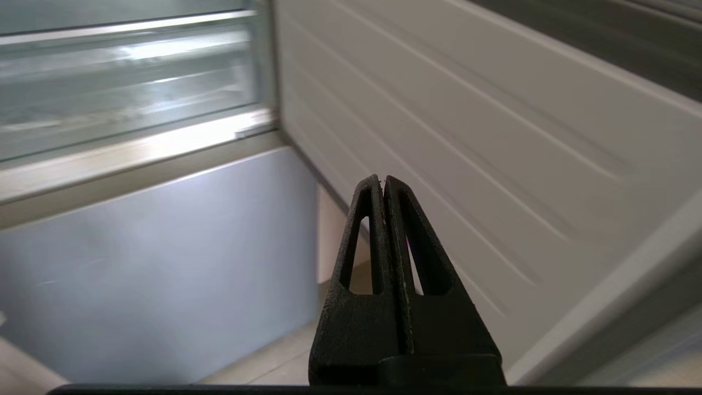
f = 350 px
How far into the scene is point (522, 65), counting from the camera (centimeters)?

20.2

